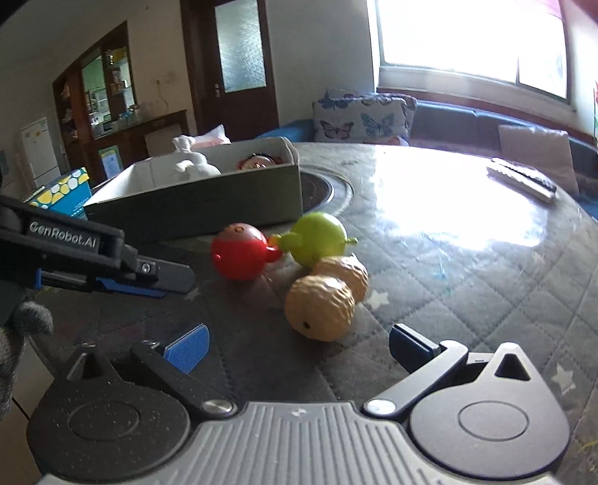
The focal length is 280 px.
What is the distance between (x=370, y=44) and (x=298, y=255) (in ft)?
6.773

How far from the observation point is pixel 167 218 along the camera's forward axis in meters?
0.300

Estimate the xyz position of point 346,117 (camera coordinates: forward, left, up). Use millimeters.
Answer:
(1579, -291, 771)

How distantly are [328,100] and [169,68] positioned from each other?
1.736m

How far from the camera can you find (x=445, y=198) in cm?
35.7

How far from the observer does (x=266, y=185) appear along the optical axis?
0.992 feet

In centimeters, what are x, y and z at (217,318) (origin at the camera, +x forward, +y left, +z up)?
(20.5, 6.4, -5.8)

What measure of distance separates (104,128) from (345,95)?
3810mm

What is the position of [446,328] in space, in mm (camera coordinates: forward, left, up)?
(173, -106, -60)

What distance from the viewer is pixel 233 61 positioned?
7.234ft

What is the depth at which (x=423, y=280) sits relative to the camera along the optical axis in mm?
219

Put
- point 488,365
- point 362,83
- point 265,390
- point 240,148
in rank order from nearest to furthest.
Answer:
1. point 488,365
2. point 265,390
3. point 240,148
4. point 362,83

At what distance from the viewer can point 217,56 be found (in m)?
2.167

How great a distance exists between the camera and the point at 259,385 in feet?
0.502

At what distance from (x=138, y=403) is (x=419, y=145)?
1.942 meters

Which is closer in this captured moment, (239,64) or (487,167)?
(487,167)

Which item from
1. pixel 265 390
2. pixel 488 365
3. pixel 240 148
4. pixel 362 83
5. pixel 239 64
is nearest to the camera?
pixel 488 365

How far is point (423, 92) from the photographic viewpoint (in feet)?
5.940

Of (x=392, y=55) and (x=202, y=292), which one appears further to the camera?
(x=392, y=55)

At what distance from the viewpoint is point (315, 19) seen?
1576 mm

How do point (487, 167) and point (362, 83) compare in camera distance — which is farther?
point (362, 83)

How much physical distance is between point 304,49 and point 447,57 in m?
1.393

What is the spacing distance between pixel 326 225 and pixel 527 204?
1.233ft
